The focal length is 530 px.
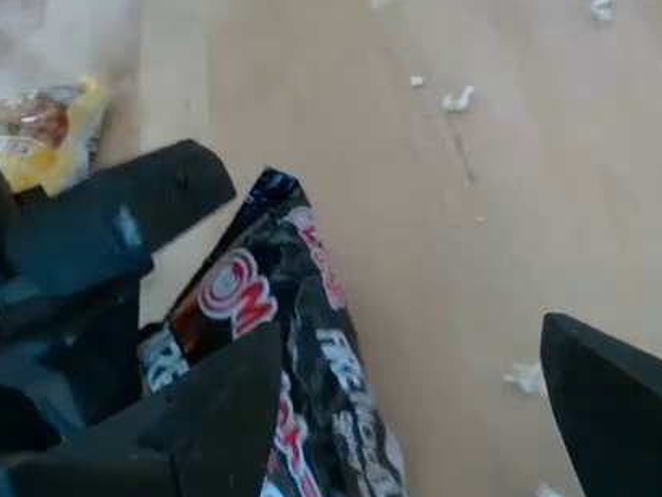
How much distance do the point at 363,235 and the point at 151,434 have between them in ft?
0.471

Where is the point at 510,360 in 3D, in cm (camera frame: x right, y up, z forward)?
(5.5, -3.4, 15.8)

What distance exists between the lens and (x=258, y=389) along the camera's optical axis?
8.5 cm

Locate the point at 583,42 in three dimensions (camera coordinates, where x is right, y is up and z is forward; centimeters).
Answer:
(9.1, 7.4, 18.7)

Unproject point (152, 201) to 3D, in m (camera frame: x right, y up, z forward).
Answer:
(-0.039, 0.010, 0.118)

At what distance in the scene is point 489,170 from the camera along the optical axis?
0.607 feet

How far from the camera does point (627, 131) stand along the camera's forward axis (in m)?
0.167

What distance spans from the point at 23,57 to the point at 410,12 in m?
0.301

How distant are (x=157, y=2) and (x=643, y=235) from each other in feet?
1.007

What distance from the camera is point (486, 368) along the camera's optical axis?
0.526 feet

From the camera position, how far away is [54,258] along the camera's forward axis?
0.406 ft

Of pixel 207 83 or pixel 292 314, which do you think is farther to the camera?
pixel 207 83

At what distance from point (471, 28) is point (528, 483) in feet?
0.557

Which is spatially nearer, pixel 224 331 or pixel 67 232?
pixel 67 232

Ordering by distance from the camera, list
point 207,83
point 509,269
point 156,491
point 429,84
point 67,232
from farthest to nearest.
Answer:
point 207,83 > point 429,84 > point 509,269 > point 67,232 > point 156,491

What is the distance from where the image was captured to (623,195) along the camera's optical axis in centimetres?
16.0

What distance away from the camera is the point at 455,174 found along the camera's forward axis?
19.1 cm

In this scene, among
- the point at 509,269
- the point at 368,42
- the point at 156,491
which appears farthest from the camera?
the point at 368,42

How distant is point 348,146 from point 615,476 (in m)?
0.165

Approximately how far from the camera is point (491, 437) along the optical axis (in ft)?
0.499

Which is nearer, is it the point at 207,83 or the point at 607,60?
the point at 607,60

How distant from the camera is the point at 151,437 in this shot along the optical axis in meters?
0.061

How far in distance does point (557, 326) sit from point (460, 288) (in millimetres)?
77
